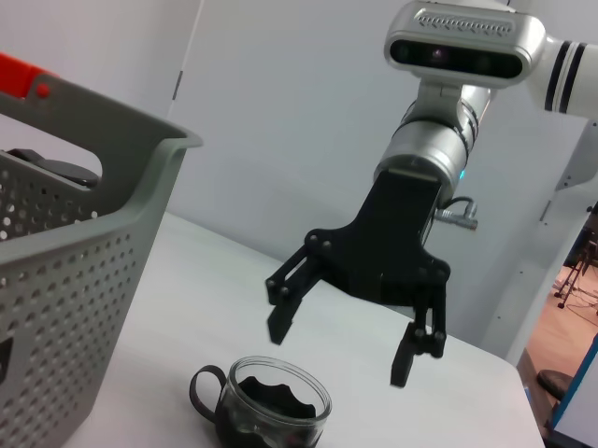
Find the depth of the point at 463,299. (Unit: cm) 85.0 centimetres
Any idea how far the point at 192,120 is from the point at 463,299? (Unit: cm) 48.3 centimetres
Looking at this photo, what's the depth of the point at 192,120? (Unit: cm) 84.6 centimetres
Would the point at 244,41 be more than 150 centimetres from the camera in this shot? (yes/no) no
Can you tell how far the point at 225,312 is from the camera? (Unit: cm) 59.8 centimetres
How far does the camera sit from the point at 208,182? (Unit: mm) 860 millimetres
